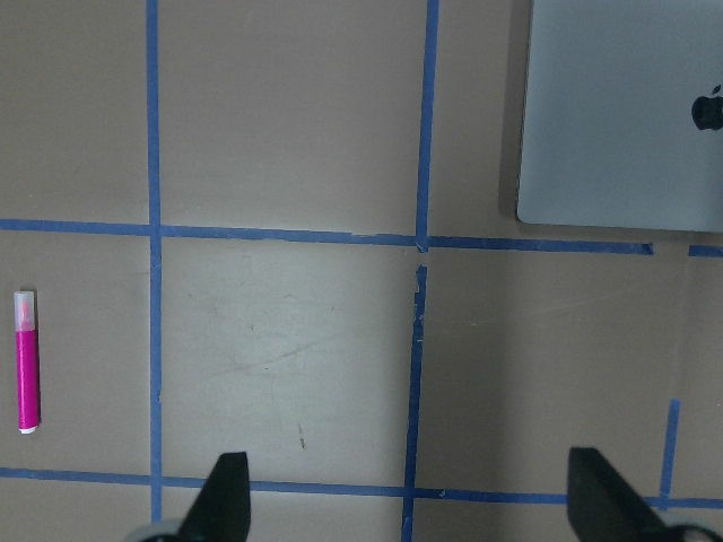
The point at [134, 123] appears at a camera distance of 46.1 cm.
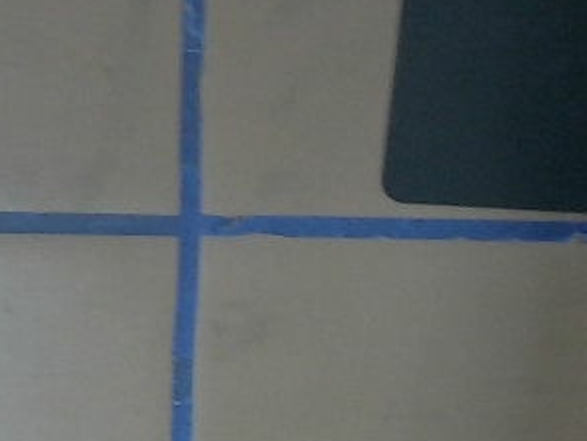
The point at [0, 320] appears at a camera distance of 41.3 cm.
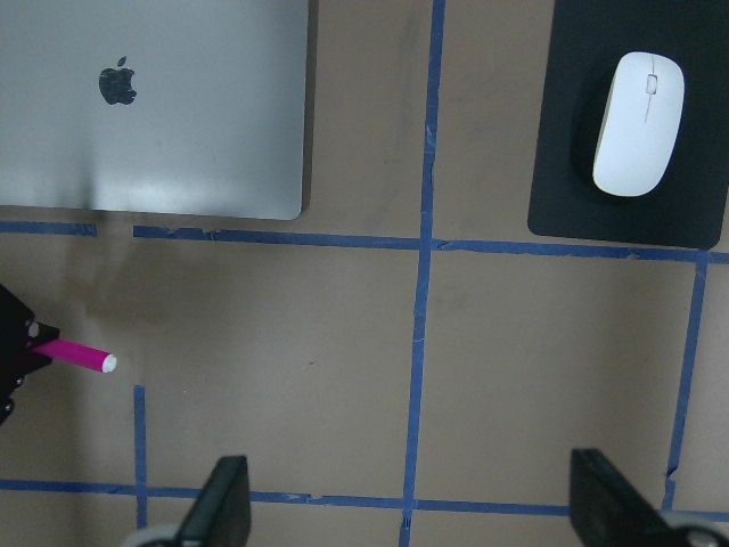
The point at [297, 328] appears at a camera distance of 46.5 cm.
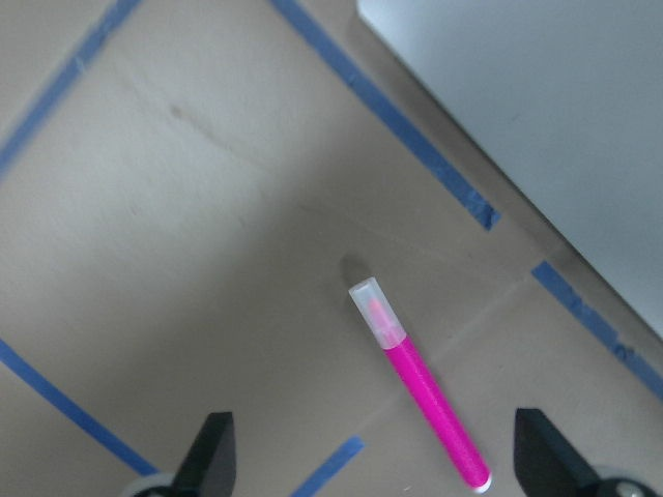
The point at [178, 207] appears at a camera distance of 25.3 cm.
